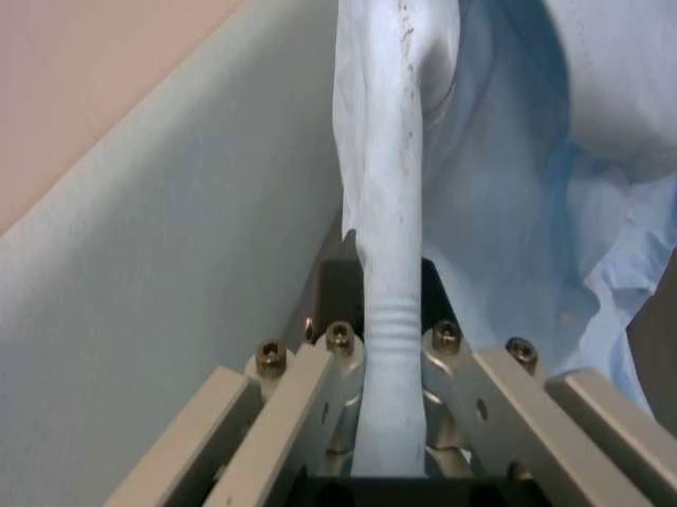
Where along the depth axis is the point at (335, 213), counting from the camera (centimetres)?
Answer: 85.2 centimetres.
